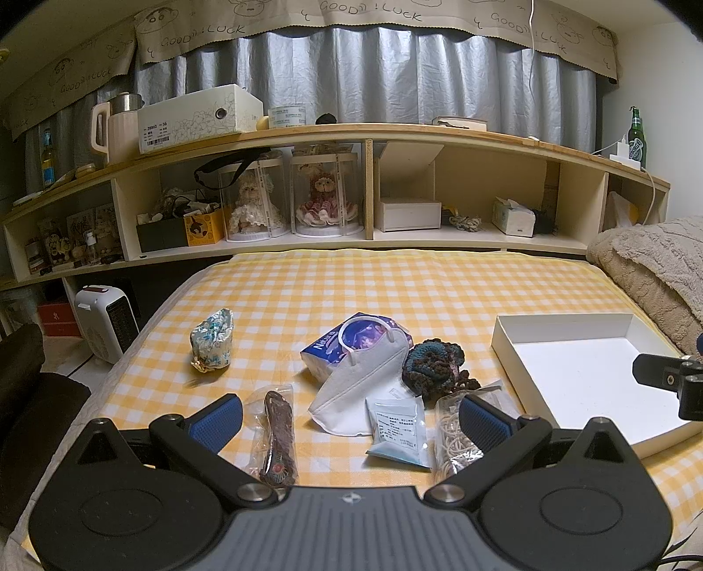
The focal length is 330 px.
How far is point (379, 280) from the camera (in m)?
0.652
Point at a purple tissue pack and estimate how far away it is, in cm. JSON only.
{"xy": [320, 355], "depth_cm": 39.4}
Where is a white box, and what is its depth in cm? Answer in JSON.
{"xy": [225, 110], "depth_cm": 57.6}
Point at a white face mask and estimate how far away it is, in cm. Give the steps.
Location: (372, 371)
Endpoints: (348, 435), (390, 327)
Span in pixels = sqrt((390 - 348)^2 + (435 - 327)^2) = 116 px
Real span: about 13.9 cm
Distance = focal length * real span / span in pixels = 330 * 13.9 / 116 = 39.5 cm
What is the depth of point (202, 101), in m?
0.558
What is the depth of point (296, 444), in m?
0.332
